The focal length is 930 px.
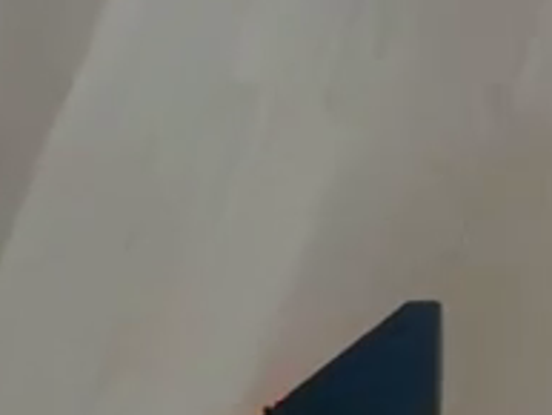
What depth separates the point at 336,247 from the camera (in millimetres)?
320

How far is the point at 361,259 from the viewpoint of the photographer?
1.045 ft

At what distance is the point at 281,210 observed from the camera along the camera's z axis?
323 millimetres

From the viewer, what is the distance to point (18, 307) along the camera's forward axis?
0.333 metres

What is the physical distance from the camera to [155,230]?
1.078ft

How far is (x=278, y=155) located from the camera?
0.324 m

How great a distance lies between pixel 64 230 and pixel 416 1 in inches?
5.62

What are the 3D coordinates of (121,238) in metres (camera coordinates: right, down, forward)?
(-0.050, 0.011, 0.330)

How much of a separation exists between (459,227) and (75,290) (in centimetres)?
13.1

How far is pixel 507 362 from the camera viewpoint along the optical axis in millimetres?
310

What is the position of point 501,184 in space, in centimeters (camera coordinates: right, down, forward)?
(7.9, -0.8, 31.3)

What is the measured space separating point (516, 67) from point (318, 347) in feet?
0.388

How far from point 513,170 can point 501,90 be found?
28 millimetres

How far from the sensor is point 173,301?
32.7 centimetres

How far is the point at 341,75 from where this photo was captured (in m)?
0.322

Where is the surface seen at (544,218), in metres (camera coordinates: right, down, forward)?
(0.093, 0.004, 0.311)

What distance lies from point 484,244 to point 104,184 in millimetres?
131
